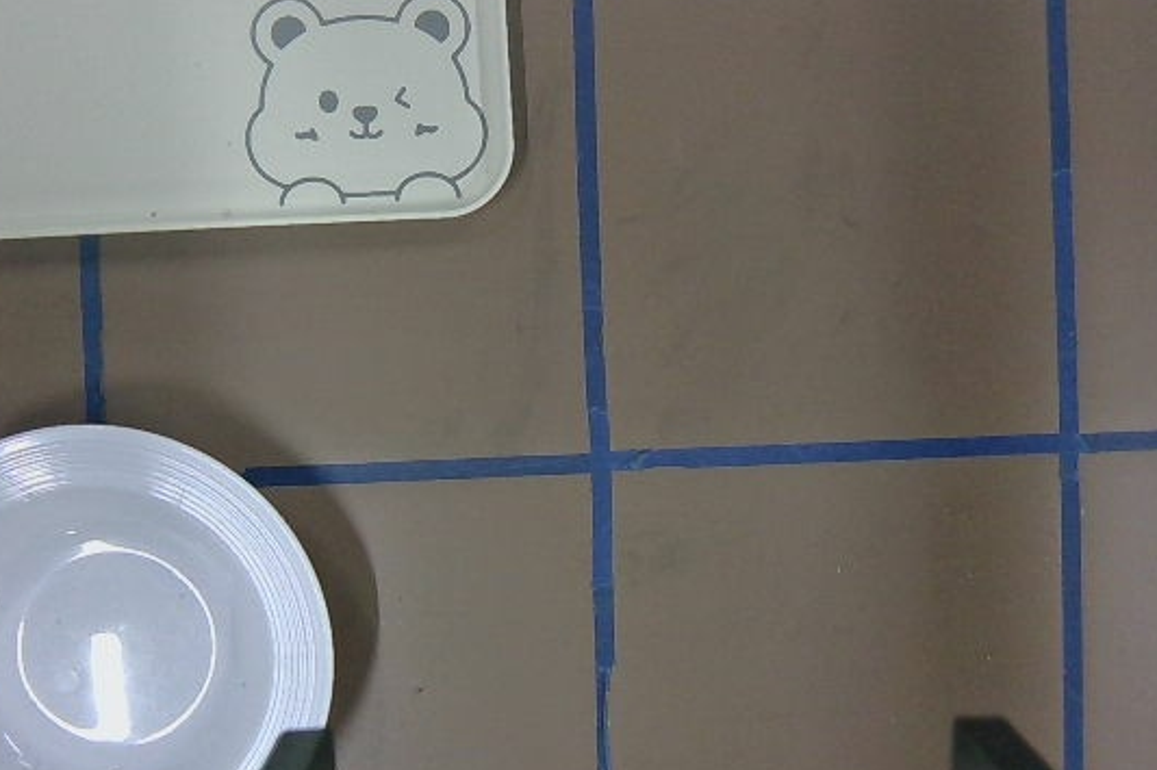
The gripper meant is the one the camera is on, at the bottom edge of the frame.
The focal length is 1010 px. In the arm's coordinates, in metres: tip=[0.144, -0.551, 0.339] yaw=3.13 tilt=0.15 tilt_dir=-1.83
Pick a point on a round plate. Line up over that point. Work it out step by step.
Round plate: at (83, 686)
Going straight down, the gripper lands at: (565, 524)
Error right in the image ~ -0.236 m
Error up in the image ~ -0.073 m
Image right, in the arm's axes = (cos(yaw), sin(yaw)) = (cos(3.13), sin(3.13)) = (-1.000, 0.012)
Image up, in the arm's axes = (-sin(yaw), cos(yaw)) = (-0.012, -1.000)
Move = error right * image right + error up * image up = -0.236 * (-1.000, 0.012) + (-0.073) * (-0.012, -1.000) = (0.237, 0.070) m
New position = tip + move = (0.144, -0.551) + (0.237, 0.070) = (0.381, -0.481) m
Distance to move = sqrt(0.237**2 + 0.070**2) = 0.247 m
Lined up before moving (within 0.02 m)? 0.247 >= 0.02, so no
